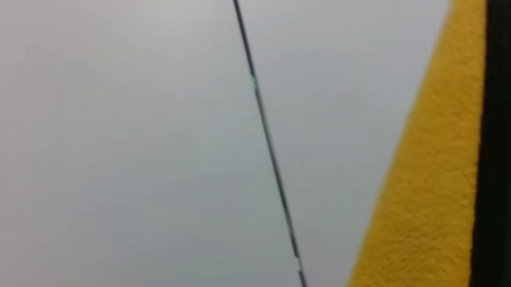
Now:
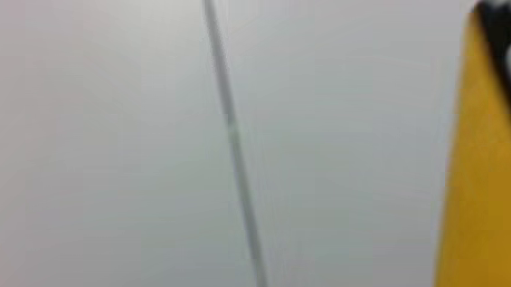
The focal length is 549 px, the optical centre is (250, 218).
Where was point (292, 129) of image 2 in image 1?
[326, 61]
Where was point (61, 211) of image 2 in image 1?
[85, 154]
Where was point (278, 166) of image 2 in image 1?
[310, 101]
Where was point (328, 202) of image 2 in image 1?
[365, 138]
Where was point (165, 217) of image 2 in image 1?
[192, 159]
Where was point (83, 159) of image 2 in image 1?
[105, 99]
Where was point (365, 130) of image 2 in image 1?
[406, 59]
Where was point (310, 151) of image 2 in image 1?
[346, 84]
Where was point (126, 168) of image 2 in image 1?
[149, 108]
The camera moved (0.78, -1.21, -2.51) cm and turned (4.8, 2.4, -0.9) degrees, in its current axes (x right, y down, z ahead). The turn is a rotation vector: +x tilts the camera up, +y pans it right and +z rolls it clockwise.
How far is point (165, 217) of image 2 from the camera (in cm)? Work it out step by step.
In image 1: (192, 159)
Lens distortion: small
Corrected for the turn = (192, 159) rotated by (-4.8, -2.4, 0.9) degrees = (170, 204)
Disparity in y = 204 - 217 = -13 px
Pixels from centre = 204 - 218 = -14 px
Depth = (focal length * move down - pixels from centre * move ahead) / disparity = (549 * (-1.21) - (-14) * (-2.51)) / (-13) = (-664.29 - 35.14) / (-13) = -699.43 / (-13) = 53.8 cm
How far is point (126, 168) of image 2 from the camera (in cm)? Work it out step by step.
In image 1: (149, 108)
Lens distortion: small
Corrected for the turn = (149, 108) rotated by (-4.8, -2.4, 0.9) degrees = (128, 153)
Disparity in y = 153 - 168 = -15 px
Pixels from centre = 153 - 218 = -65 px
Depth = (focal length * move down - pixels from centre * move ahead) / disparity = (549 * (-1.21) - (-65) * (-2.51)) / (-15) = (-664.29 - 163.15) / (-15) = -827.44 / (-15) = 55.2 cm
